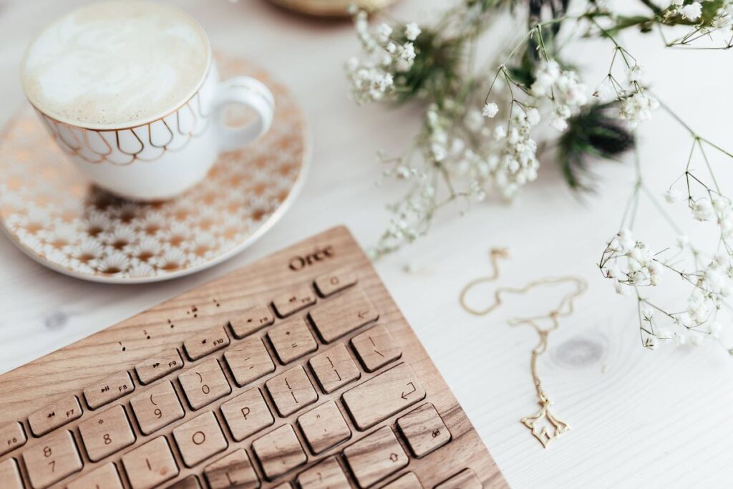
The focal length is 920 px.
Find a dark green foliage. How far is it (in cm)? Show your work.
Location: (590, 144)
Edge pixels: (565, 180), (616, 102)
Size in the image = √((616 − 565)² + (180 − 102)²) = 93 px
Actual size ≈ 4.2 cm
Depth = focal length × actual size ÷ size in the image = 920 × 4.2 ÷ 93 = 41.5 cm
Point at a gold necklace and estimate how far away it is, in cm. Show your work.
Location: (564, 308)
Edge pixels: (506, 250), (554, 439)
Size in the image = √((554 − 506)² + (439 − 250)²) = 195 px
Actual size ≈ 8.0 cm
Depth = focal length × actual size ÷ size in the image = 920 × 8.0 ÷ 195 = 37.7 cm
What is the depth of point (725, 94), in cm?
44.3
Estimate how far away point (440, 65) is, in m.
0.441
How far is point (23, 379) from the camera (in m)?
0.347
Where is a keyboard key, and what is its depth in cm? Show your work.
Location: (383, 396)
Edge pixels: (348, 413), (416, 379)
Size in the image = √((416 − 348)² + (413 − 379)²) = 76 px
Actual size ≈ 2.8 cm
Depth = focal length × actual size ÷ size in the image = 920 × 2.8 ÷ 76 = 33.9 cm
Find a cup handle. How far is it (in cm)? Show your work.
Location: (248, 99)
Edge pixels: (236, 149), (250, 77)
Size in the image = √((250 − 236)² + (149 − 77)²) = 73 px
Actual size ≈ 3.0 cm
Depth = focal length × actual size ÷ size in the image = 920 × 3.0 ÷ 73 = 37.8 cm
